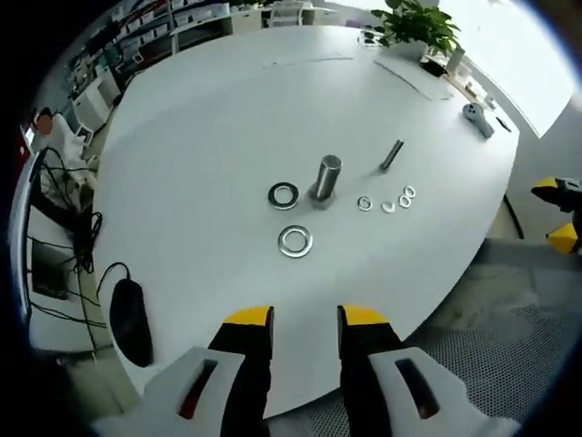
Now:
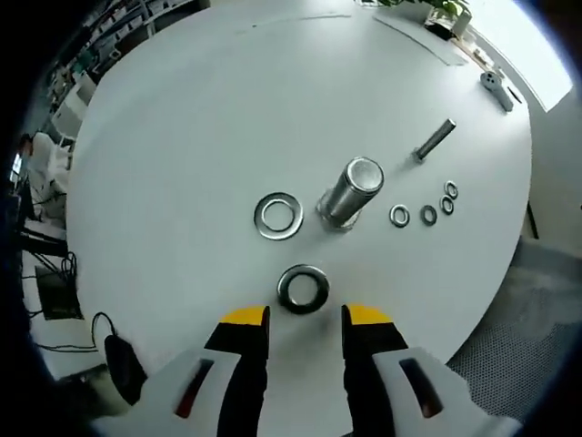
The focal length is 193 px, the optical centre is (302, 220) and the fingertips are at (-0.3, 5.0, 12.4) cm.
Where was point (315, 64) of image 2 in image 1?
[318, 99]
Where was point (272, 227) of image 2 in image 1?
[279, 201]
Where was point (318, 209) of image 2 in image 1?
[310, 192]
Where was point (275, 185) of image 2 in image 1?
[284, 178]
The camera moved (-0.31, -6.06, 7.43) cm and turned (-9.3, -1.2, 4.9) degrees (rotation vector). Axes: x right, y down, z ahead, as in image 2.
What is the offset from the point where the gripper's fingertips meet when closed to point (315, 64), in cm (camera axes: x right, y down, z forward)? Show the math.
Same point in image 1: (318, 99)
Lens distortion: too large to triangulate
Depth ≈ 18.9 cm
Right of the camera ≈ 1.7 cm
Down from the camera ≈ -20.3 cm
From the fingertips = (right, down, depth) - fingertips = (1.7, -20.3, 18.9) - (-0.3, 5.0, 12.4) = (2.0, -25.3, 6.5) cm
Would the fingertips close on that exact spot? no
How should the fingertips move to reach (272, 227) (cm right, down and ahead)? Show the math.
Same point in image 1: (279, 201)
Lens distortion: small
Without the rotation = (279, 201) rotated by (9.3, 1.2, -4.9) degrees = (280, 171)
Shift in y = 171 - 227 = -56 px
Pixels from centre = 171 - 220 = -49 px
Depth = (focal length × move down - pixels from centre × move ahead) / shift = (193 × (-6.06) - (-49) × 7.43) / (-56) = (-1169.58 - (-364.07)) / (-56) = -805.51 / (-56) = 14.4 cm
Right of the camera = (x - centre x) × depth / focal length = (272 - 302) × 14.4 / 193 = -2.2 cm
Down from the camera = (y - centre y) × depth / focal length = (227 - 220) × 14.4 / 193 = 0.5 cm
From the fingertips = (right, down, depth) - fingertips = (-2.2, 0.5, 14.4) - (-0.3, 5.0, 12.4) = (-1.9, -4.5, 2.0) cm
Would the fingertips close on that exact spot? no
